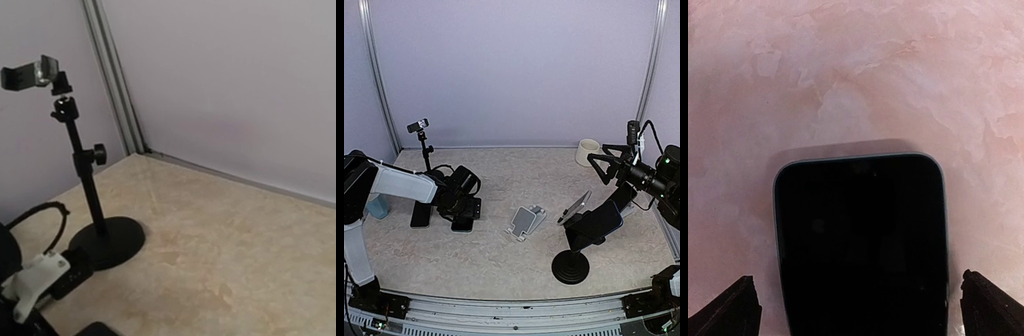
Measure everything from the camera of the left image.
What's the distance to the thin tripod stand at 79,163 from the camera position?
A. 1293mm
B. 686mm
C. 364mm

B. 686mm

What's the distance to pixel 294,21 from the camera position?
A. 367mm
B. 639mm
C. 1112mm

B. 639mm

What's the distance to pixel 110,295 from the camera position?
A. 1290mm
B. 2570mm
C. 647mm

C. 647mm

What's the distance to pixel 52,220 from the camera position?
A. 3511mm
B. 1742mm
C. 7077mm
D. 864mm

D. 864mm

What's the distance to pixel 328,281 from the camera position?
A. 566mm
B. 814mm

A. 566mm

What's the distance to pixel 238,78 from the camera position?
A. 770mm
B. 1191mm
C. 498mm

A. 770mm

